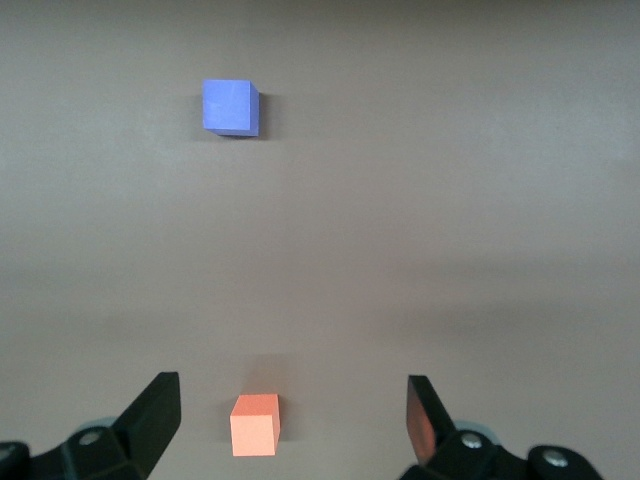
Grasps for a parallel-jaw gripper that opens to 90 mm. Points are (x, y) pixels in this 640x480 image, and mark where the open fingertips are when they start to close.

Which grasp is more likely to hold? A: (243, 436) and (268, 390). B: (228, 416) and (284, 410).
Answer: B

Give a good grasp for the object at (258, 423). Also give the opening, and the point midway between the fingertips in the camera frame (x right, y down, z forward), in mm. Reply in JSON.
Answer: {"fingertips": [[228, 421], [286, 424]], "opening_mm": 87, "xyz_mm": [-98, 273, 579]}

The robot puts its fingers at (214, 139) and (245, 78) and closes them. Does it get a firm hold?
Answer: Yes

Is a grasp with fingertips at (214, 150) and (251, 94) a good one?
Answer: No

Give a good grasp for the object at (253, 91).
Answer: [[201, 109], [263, 110]]

